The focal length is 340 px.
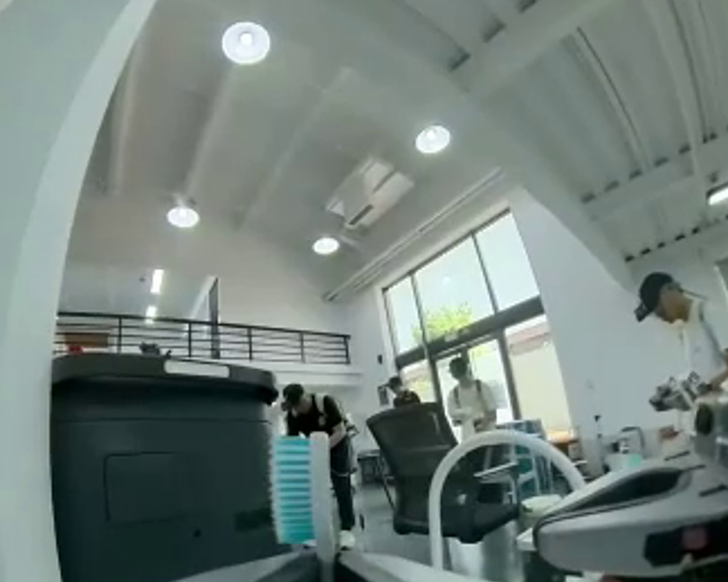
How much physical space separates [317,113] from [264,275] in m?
3.56

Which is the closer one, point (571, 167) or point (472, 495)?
point (472, 495)

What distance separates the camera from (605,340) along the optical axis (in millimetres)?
4301

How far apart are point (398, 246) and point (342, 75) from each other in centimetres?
332.1

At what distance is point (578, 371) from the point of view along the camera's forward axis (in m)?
4.48

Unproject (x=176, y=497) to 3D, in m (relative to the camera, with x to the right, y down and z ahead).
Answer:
(-0.330, 0.352, 0.460)

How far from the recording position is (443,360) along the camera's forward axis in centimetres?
658.6

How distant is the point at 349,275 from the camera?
808.6cm

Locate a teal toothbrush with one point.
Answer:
[299,490]

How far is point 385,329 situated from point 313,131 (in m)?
4.34

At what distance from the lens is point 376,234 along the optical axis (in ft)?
24.73

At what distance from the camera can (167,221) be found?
6.09 meters

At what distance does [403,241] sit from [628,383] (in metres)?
4.61

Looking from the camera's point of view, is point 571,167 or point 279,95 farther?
point 279,95

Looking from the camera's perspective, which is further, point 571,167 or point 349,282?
point 349,282

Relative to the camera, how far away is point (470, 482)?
3.963 feet

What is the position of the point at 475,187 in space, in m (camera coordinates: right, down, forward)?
(1.928, -1.837, 6.001)

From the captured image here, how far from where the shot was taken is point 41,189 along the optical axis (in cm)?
29.4
